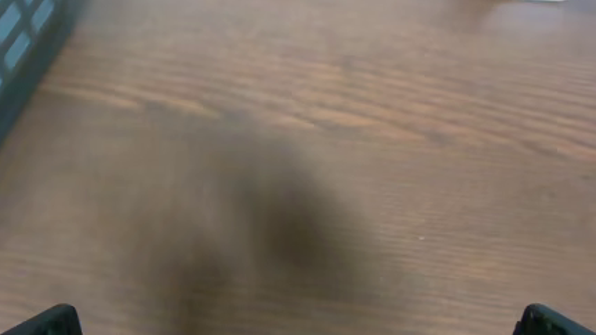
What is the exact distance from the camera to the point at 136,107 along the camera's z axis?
13.41 inches

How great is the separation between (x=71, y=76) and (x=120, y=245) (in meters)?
0.152

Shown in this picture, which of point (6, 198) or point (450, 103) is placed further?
point (450, 103)

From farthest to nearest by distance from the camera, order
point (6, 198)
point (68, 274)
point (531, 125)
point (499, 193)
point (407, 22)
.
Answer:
point (407, 22), point (531, 125), point (499, 193), point (6, 198), point (68, 274)

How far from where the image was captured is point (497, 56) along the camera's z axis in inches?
16.38

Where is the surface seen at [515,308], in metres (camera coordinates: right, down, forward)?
(0.142, 0.092, 0.292)

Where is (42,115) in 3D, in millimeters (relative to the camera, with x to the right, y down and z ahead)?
(-188, -38, 327)

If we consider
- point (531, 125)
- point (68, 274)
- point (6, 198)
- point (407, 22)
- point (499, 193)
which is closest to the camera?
point (68, 274)

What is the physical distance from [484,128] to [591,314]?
0.508 ft

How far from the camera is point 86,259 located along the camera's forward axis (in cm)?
27.7

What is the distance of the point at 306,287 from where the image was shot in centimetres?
28.4

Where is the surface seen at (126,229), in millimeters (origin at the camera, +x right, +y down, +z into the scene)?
(-112, 40, 290)

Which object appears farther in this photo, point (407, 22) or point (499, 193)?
point (407, 22)

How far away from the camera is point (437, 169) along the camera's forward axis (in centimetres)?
34.2

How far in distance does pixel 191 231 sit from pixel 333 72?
0.181 metres

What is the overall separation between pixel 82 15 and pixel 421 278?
1.138 ft

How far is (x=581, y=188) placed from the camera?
34.7cm

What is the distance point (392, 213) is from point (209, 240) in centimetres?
12.8

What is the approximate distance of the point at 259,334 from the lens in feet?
0.872

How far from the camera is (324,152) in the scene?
13.33 inches

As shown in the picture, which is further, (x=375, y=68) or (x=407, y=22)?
(x=407, y=22)

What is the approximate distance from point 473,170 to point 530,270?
8.2 cm

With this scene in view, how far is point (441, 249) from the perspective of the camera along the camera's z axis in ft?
1.009
